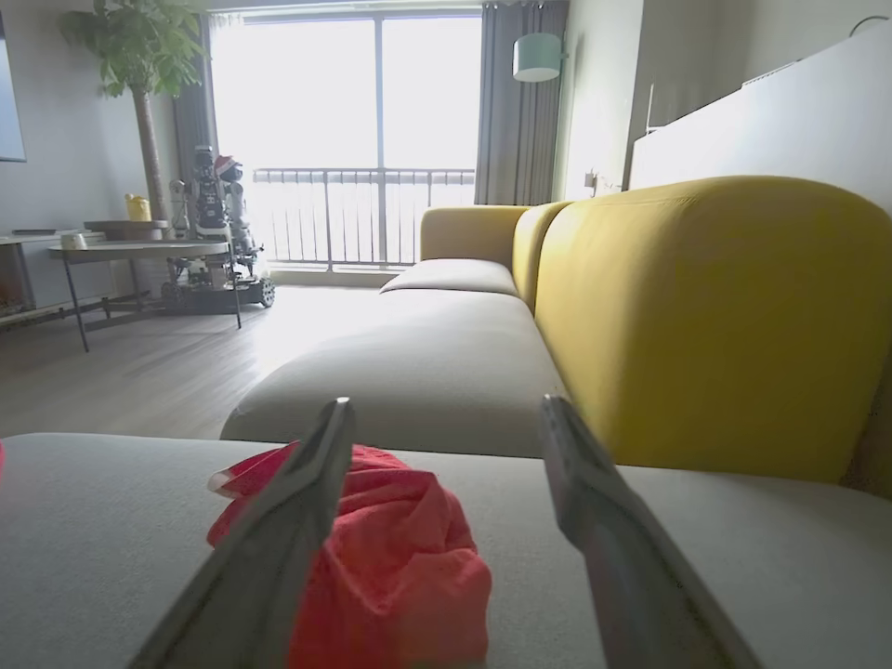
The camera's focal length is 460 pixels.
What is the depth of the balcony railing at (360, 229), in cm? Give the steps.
True span ≈ 74.0 cm
Opposite edges: (360, 169), (360, 265)
Span in the image = 265 - 169 = 96 px
Distance from the camera = focal length × true span / span in the image = 460 × 74.0 / 96 = 354.6 cm
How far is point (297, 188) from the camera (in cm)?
365.6
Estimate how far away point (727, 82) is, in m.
1.39
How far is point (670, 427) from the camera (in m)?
0.55
